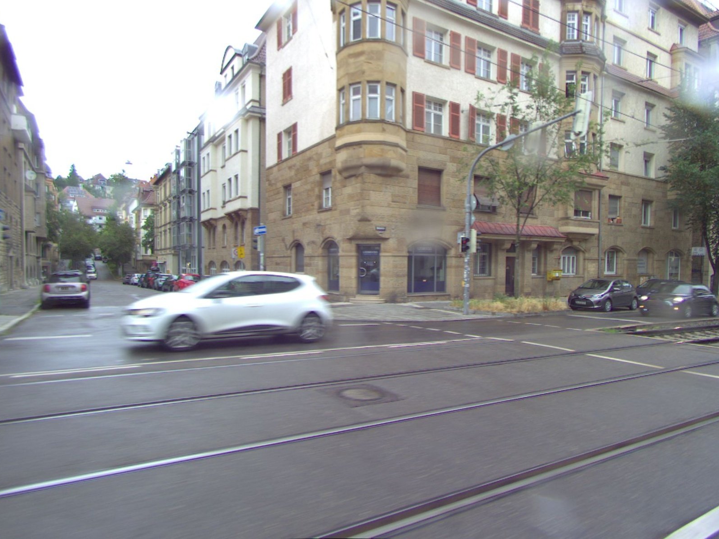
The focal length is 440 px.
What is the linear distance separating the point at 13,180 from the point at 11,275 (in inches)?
345

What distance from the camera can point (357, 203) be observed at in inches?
751

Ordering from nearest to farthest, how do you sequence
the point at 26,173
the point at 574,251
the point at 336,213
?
the point at 336,213 < the point at 574,251 < the point at 26,173

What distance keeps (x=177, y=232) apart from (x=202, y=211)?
1435 cm

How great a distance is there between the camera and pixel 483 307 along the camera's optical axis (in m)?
17.3

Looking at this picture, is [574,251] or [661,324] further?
[574,251]

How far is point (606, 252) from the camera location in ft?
100

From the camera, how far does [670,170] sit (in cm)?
2835

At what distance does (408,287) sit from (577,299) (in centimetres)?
793

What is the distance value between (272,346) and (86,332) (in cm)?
400

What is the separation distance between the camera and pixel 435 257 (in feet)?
75.9

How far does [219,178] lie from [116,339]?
3136 centimetres

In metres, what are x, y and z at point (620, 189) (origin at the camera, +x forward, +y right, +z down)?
(29.95, 17.17, -5.10)

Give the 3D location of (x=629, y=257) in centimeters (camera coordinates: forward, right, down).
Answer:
(3069, 1822, -78)

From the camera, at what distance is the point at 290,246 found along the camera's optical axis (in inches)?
997

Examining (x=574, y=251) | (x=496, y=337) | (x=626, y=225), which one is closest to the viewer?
(x=496, y=337)

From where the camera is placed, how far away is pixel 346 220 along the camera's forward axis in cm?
1984

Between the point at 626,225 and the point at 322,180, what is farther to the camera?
the point at 626,225

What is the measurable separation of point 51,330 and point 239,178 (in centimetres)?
2367

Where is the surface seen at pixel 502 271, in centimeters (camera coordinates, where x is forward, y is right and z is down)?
(2385, 759, 11)

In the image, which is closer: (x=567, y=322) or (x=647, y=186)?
(x=567, y=322)

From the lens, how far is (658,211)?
3284cm

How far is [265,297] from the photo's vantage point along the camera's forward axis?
8680 millimetres
